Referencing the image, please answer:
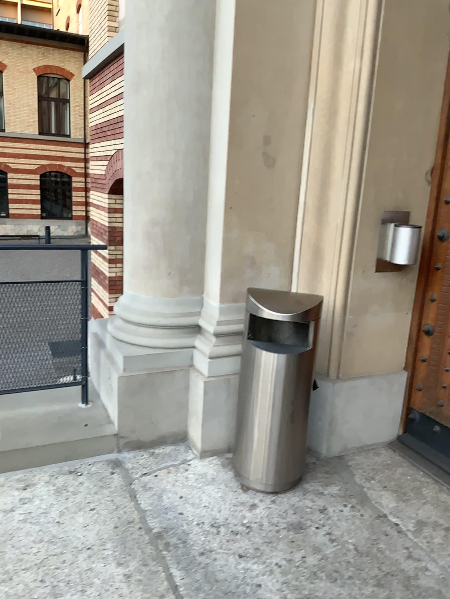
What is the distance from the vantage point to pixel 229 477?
9.00ft

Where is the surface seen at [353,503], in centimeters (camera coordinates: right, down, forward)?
(67, 109, 258)

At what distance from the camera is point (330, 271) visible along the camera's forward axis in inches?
111

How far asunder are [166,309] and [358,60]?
1.72 metres

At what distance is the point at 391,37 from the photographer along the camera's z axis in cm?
257

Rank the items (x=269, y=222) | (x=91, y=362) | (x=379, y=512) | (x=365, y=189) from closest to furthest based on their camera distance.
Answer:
(x=379, y=512) → (x=365, y=189) → (x=269, y=222) → (x=91, y=362)

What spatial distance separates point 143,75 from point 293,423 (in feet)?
6.85

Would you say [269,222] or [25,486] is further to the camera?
[269,222]

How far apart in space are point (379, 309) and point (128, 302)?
152 centimetres

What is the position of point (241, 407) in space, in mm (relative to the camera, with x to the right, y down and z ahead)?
(102, 672, 2934)

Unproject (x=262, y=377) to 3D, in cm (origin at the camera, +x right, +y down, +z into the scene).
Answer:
(19, 42, 248)

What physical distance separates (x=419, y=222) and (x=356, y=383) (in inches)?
40.5

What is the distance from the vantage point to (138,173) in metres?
2.93

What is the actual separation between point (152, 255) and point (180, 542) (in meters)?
1.55

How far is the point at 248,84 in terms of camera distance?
2.71 m

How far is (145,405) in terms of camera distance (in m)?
2.94

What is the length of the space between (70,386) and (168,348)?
2.49 feet

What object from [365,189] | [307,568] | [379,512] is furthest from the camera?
[365,189]

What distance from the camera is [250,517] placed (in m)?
2.42

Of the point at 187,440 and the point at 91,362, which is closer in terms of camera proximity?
the point at 187,440

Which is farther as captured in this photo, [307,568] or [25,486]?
[25,486]

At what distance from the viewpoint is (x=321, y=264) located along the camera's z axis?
2.86 meters

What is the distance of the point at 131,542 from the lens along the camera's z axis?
2.19m
